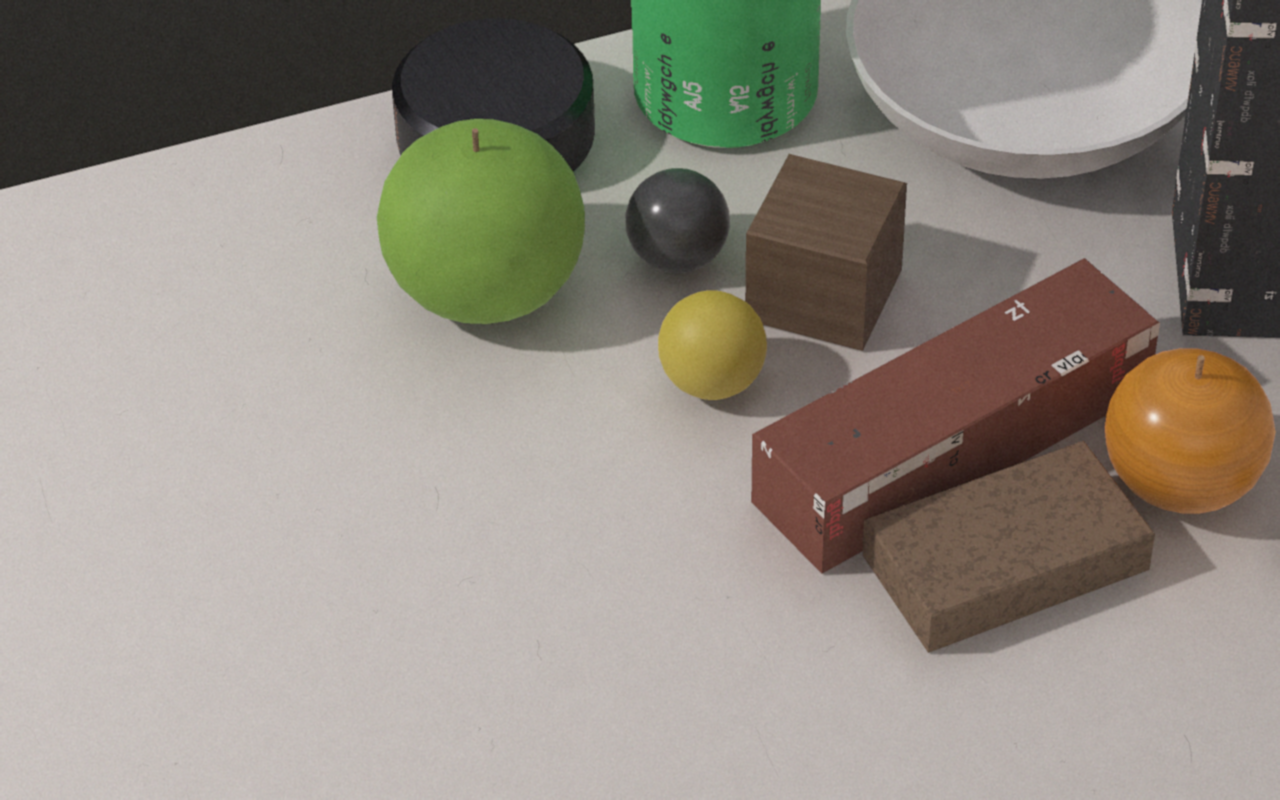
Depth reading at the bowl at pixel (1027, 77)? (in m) 1.40 meters.
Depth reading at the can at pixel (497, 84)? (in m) 1.35 meters.
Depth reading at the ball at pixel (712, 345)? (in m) 1.24 meters.
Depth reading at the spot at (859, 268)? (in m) 1.26 meters.
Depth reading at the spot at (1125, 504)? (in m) 1.20 meters.
